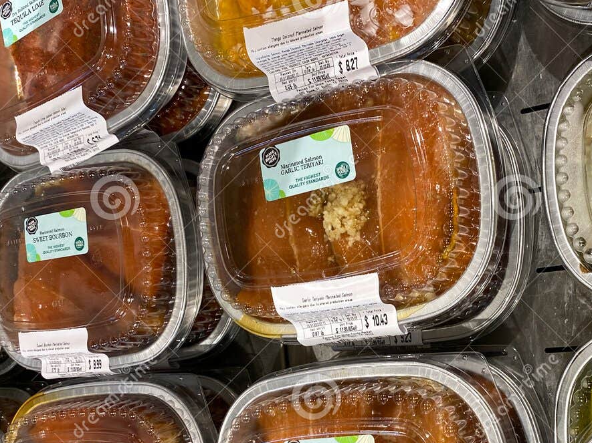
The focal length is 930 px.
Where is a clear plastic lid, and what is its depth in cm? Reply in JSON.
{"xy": [361, 212], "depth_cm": 56.4}
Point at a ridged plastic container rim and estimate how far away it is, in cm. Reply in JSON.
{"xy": [405, 313], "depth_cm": 55.7}
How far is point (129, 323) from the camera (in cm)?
66.1
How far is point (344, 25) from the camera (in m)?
0.555
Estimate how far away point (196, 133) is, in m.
0.698
